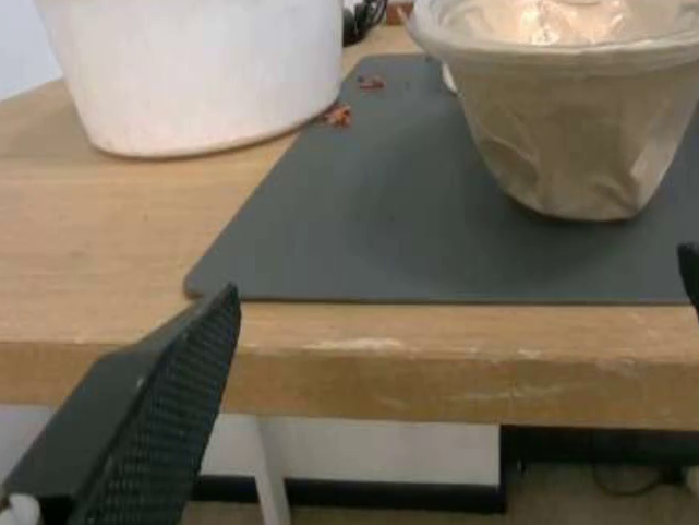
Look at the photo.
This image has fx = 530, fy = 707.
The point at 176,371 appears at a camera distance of 9.3 centimeters.
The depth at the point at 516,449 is 112.1 centimeters.
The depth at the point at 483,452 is 101.4 centimeters.
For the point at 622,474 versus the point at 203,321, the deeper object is the point at 622,474.
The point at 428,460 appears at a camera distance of 104.8 centimeters.
